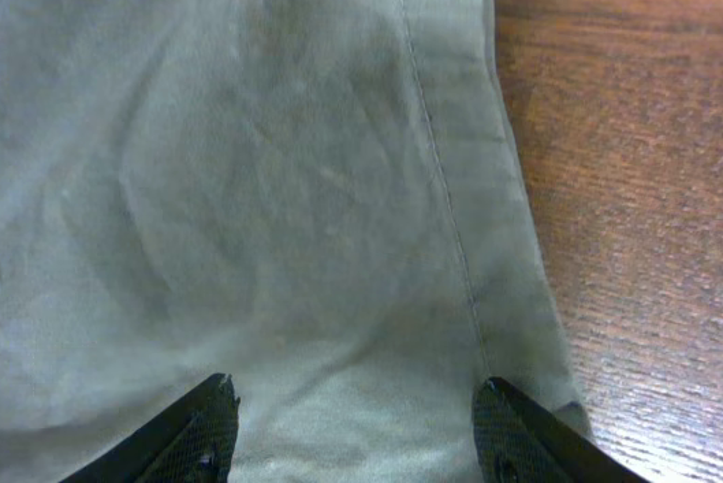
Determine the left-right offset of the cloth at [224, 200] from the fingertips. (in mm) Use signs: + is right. -40
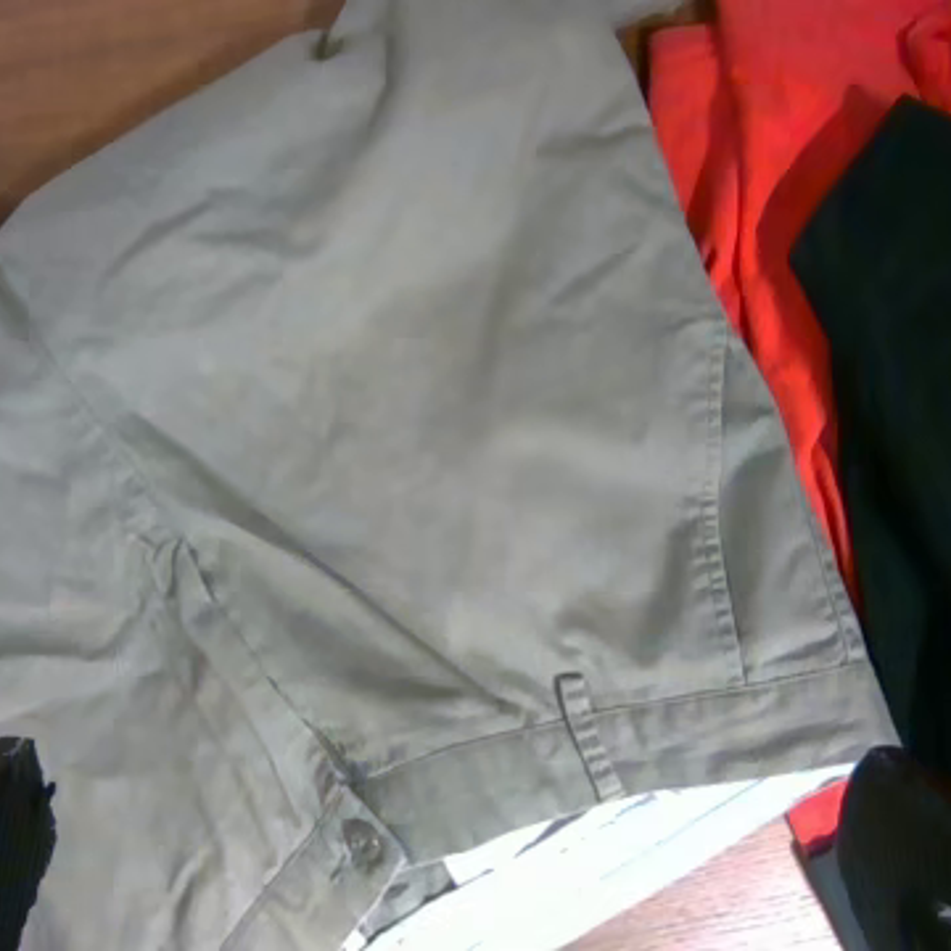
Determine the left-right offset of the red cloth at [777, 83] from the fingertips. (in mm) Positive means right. 148
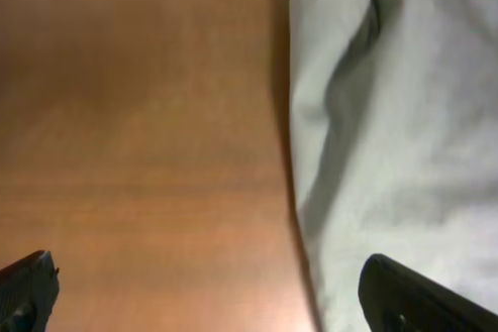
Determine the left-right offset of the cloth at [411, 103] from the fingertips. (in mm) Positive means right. 141
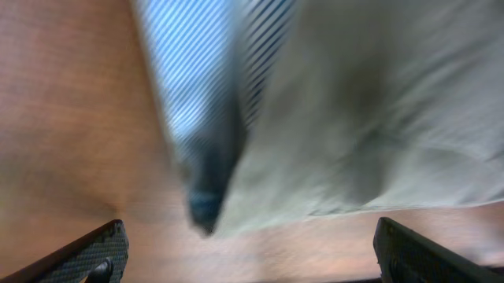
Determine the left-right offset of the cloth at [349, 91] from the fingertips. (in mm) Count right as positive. 32
